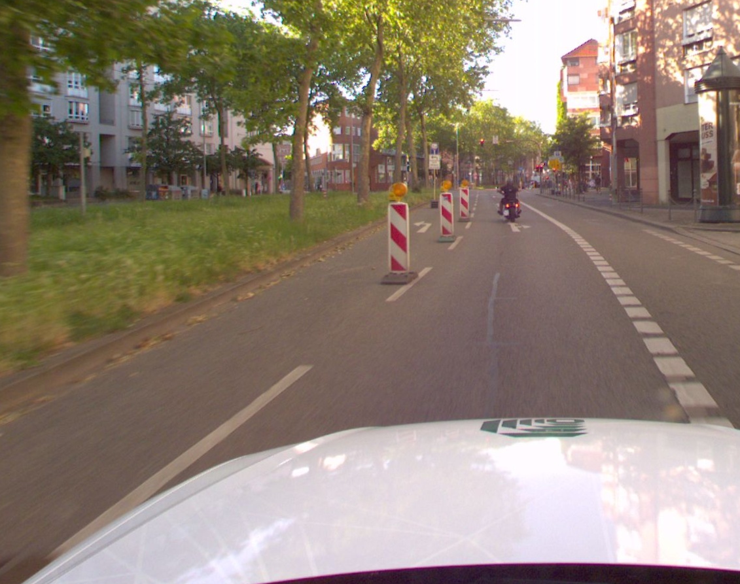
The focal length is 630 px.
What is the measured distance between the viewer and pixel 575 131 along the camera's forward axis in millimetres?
54391

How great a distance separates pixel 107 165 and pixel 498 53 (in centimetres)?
4497

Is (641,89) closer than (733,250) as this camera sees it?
No

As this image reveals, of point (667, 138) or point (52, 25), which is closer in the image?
point (52, 25)

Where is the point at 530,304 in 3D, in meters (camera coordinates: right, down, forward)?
(2.00, 0.18, 7.81)

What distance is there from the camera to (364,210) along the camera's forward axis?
23.2 metres

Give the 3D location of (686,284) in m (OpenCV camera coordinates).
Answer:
(4.49, -0.02, 8.45)

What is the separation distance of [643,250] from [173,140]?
69.3 meters

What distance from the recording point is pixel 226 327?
292 inches

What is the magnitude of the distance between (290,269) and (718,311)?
23.5 ft

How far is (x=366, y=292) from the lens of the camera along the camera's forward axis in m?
9.26

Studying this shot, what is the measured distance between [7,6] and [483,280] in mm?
6460

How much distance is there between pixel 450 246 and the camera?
14.9 meters

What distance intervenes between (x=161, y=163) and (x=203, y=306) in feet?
209

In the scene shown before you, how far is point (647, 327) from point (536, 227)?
13928 mm

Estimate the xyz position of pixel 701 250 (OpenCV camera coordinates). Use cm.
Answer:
(696, -73, 1231)

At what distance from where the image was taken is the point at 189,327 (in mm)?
7597

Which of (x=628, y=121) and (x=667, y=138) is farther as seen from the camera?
(x=628, y=121)

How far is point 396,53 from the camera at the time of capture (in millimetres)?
34374

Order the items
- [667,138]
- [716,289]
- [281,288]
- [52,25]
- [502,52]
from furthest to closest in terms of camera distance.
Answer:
[502,52] > [667,138] > [281,288] > [716,289] > [52,25]

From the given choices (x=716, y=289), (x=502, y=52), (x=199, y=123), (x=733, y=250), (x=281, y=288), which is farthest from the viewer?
(x=199, y=123)

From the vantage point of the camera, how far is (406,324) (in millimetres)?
7135

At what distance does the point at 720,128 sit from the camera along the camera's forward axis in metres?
16.7
